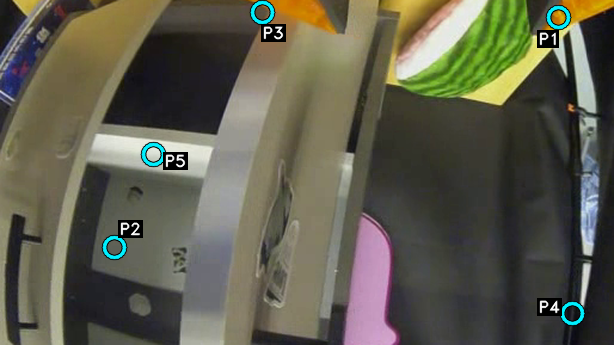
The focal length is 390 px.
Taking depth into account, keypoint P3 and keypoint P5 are 22.5 cm apart.
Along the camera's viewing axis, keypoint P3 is 41.0 cm out.
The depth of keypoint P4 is 51.5 cm.
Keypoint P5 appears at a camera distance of 44.9 cm.
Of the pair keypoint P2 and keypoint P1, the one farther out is keypoint P2.
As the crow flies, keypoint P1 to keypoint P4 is 66.2 cm.
